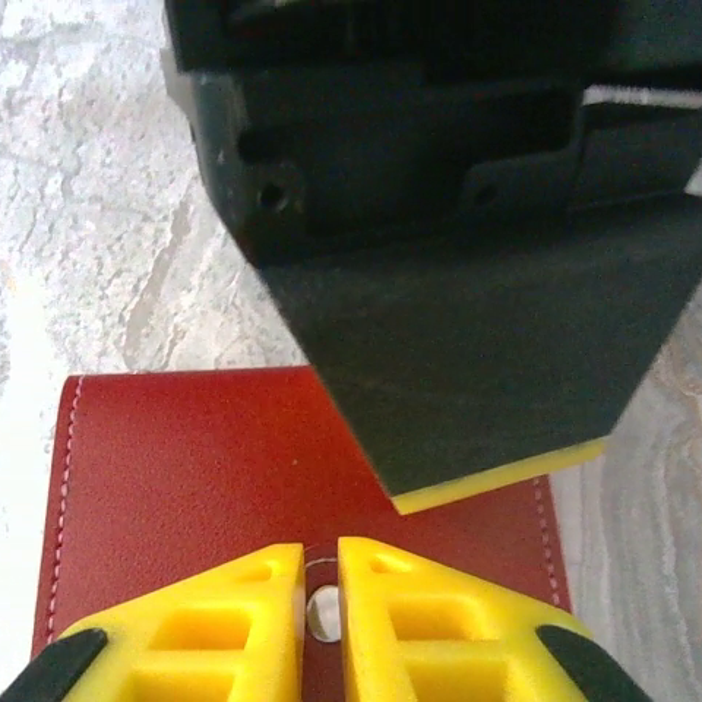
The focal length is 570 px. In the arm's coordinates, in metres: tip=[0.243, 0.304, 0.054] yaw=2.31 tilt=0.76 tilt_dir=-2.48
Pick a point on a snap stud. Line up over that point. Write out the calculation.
Snap stud: pixel (322, 612)
Going straight down, the gripper lands at: (314, 562)
Gap right in the picture ~ 0.002 m
Gap up in the picture ~ -0.008 m
Picture right, in the arm's axes = (cos(yaw), sin(yaw)) = (cos(2.31), sin(2.31)) = (-0.674, 0.739)
Picture up, in the arm's axes = (-sin(yaw), cos(yaw)) = (-0.739, -0.674)
Move = gap right * picture right + gap up * picture up = 0.002 * (-0.674, 0.739) + (-0.008) * (-0.739, -0.674) = (0.005, 0.007) m
Target = tip + move = (0.243, 0.304) + (0.005, 0.007) = (0.248, 0.311) m
Distance to move = sqrt(0.005**2 + 0.007**2) = 0.009 m
Lined up before moving (within 0.02 m)? 0.009 < 0.02, so yes
